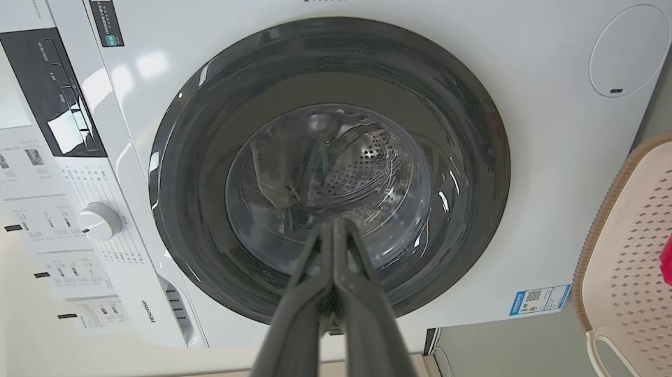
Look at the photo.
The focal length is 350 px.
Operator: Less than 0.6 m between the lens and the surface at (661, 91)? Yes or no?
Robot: Yes.
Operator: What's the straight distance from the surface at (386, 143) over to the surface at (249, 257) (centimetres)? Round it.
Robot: 26
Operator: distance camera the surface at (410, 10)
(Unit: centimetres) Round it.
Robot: 34
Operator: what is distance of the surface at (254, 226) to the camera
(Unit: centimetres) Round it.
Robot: 51
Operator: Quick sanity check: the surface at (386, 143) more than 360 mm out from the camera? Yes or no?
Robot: Yes.
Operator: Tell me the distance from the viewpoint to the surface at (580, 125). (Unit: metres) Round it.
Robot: 0.43
